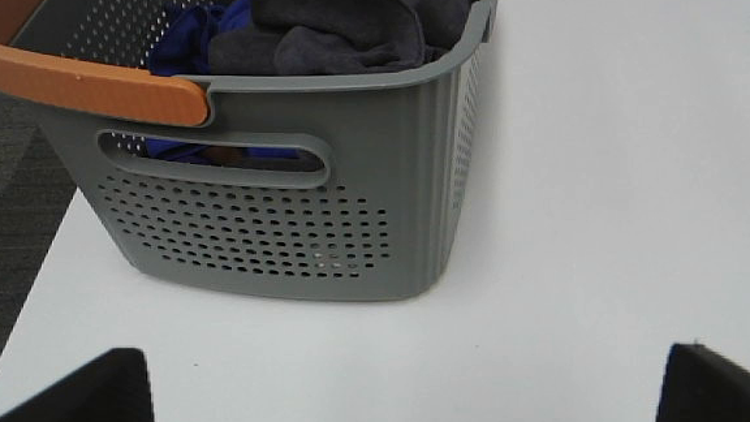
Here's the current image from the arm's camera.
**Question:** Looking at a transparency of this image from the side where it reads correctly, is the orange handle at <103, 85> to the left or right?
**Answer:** Left

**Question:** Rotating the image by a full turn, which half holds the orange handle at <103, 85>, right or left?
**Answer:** Left

